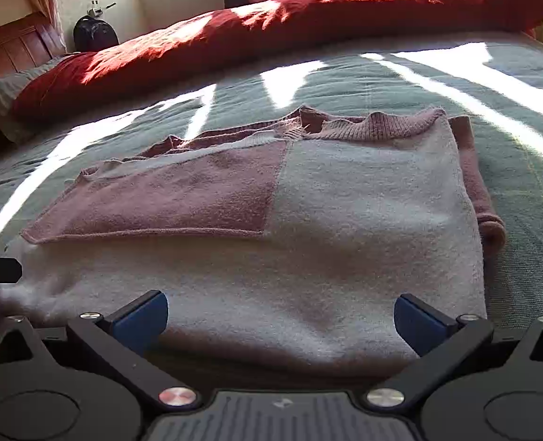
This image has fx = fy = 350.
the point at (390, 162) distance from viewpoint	271 millimetres
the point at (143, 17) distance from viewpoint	2420 millimetres
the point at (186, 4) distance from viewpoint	2332 millimetres
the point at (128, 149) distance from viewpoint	523 millimetres
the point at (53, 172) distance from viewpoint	588 millimetres
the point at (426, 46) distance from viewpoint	621 millimetres
